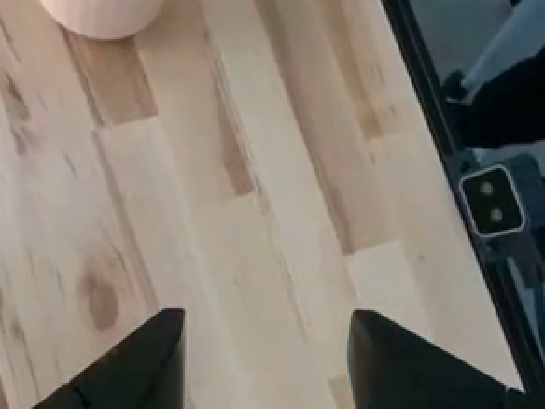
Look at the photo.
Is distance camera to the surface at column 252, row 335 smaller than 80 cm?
yes
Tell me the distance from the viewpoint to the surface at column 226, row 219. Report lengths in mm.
381 mm
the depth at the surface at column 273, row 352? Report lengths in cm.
38.0 cm
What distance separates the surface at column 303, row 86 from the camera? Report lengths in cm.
41.7 cm
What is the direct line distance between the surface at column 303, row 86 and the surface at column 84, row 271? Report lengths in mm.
190 mm
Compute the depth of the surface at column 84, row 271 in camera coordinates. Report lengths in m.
0.345 m
